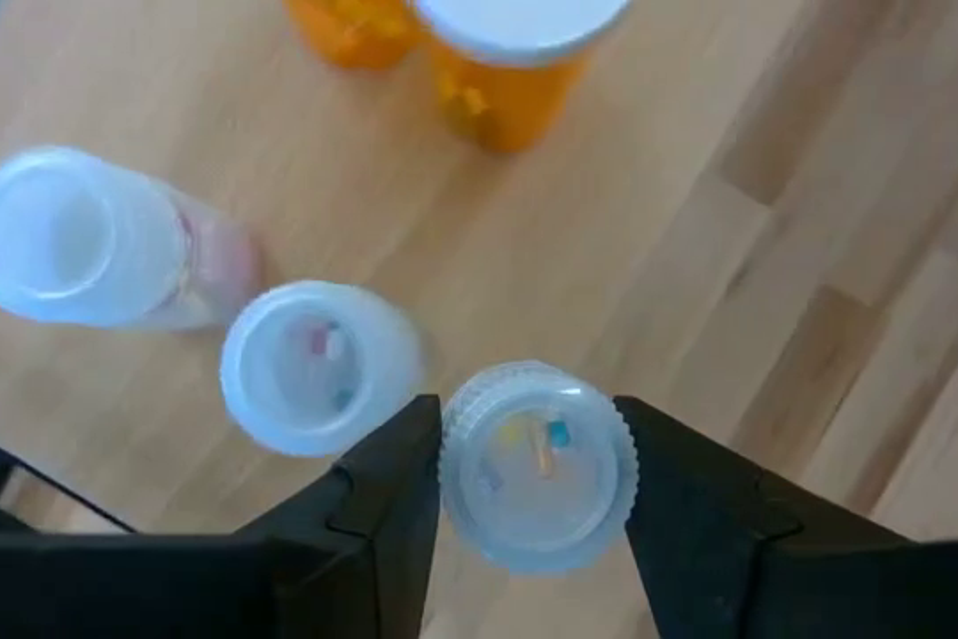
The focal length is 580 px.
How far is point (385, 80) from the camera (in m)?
0.166
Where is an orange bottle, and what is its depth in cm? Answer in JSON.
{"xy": [510, 45], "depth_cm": 10.1}
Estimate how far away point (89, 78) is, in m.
0.163
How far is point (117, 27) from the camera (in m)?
0.163
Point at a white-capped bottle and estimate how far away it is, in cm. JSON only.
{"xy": [96, 249], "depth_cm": 10.5}
